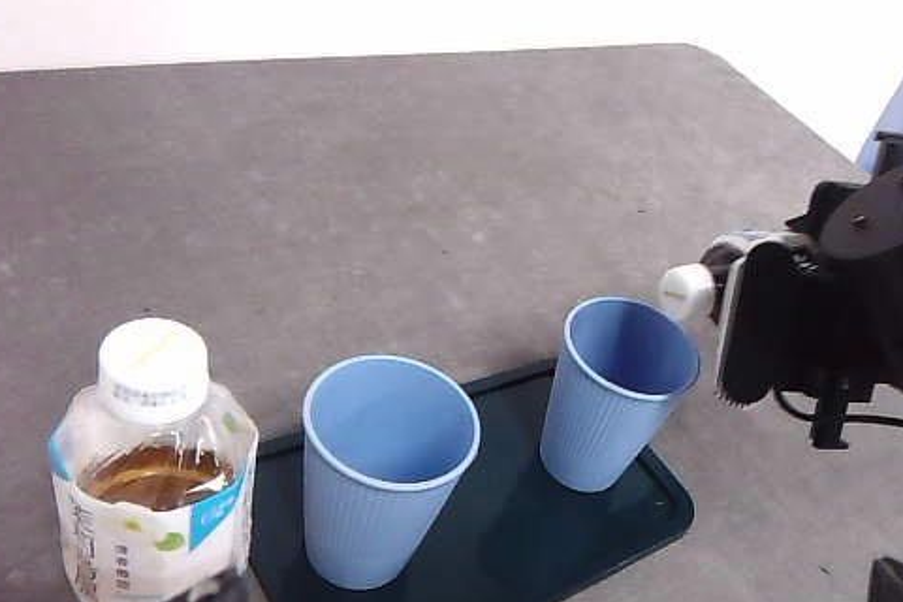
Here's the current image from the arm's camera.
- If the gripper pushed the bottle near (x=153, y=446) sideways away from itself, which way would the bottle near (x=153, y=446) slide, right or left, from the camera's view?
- Left
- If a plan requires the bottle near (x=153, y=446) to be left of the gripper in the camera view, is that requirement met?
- Yes
